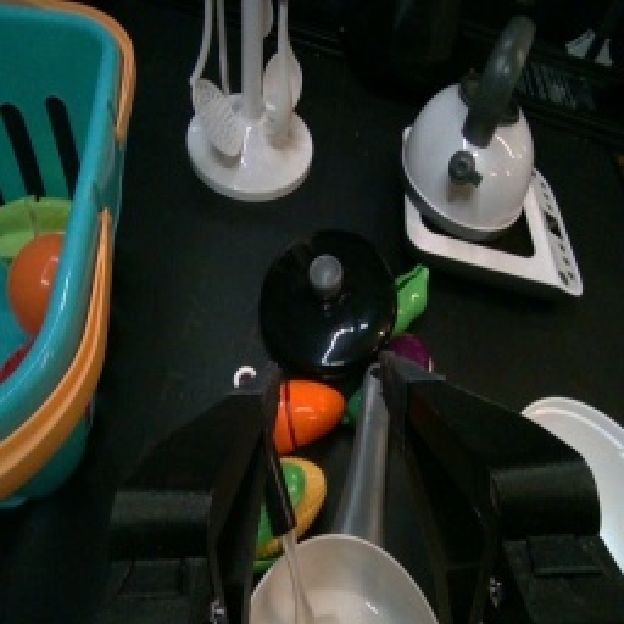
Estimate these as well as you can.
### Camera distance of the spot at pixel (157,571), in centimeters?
approximately 7.0 cm

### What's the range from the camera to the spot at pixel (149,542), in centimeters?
approximately 7.0 cm

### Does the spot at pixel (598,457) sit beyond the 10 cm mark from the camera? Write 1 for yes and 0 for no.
1

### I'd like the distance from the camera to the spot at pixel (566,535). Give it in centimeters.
approximately 7.0 cm

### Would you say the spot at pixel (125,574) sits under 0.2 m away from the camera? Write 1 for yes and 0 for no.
1

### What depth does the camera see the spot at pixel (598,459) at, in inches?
approximately 9.9 in

